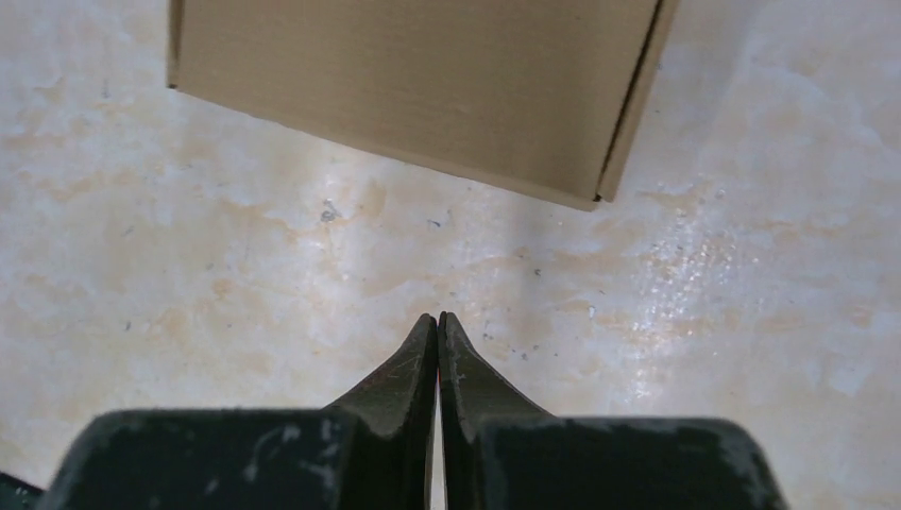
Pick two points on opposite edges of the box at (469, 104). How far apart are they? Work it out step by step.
Actual span ≈ 15.8 cm
Edges: (221, 104), (643, 104)
Span in pixels = 643 − 221 = 422 px
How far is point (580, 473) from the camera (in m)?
0.031
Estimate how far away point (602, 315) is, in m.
0.210
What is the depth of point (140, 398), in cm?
30.7
